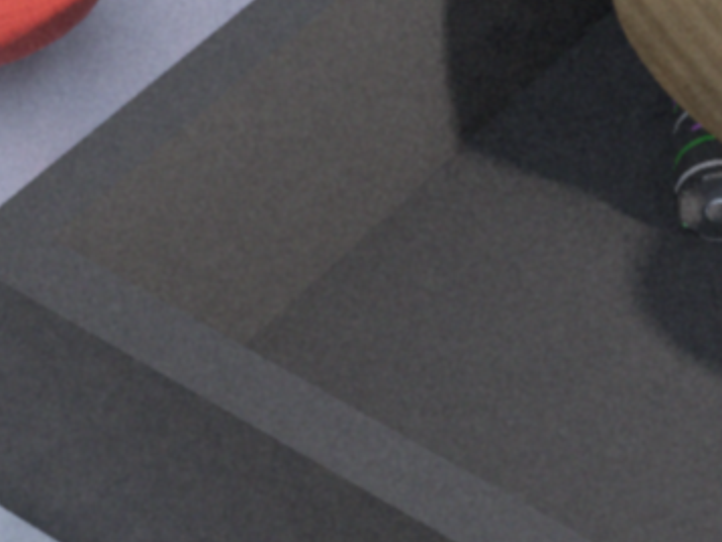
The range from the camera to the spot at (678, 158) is six hundred sixty-five millimetres.
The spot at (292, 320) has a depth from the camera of six hundred fifty-four millimetres.
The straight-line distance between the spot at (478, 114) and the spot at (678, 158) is fifty-two millimetres.
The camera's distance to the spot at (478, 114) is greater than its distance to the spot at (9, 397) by ninety-nine millimetres.
